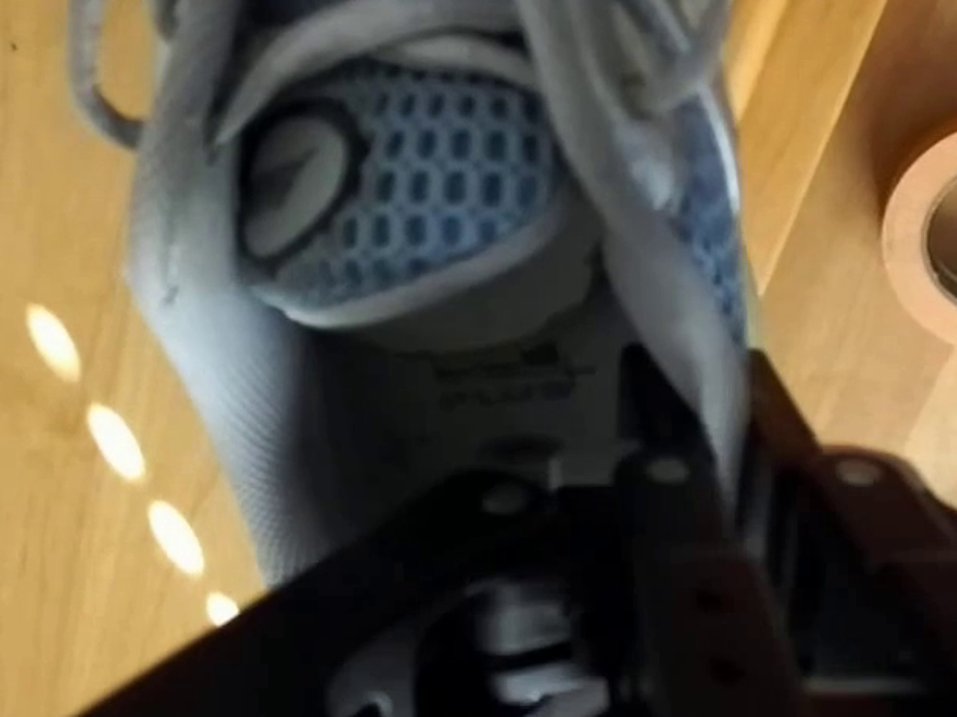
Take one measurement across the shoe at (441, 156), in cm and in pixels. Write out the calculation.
Real size ≈ 7.4 cm
Edge pixels: (139, 156), (733, 156)
Apparent size = 733 - 139 = 594 px
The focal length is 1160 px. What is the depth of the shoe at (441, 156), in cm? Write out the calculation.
Distance from the camera = focal length × real size / apparent size = 1160 × 7.4 / 594 = 14.5 cm
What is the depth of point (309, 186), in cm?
14.0
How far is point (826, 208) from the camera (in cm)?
63.1
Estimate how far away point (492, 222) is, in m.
0.137
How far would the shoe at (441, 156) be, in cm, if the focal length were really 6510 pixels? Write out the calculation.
Distance from the camera = focal length × real size / apparent size = 6510 × 7.4 / 594 = 81.1 cm
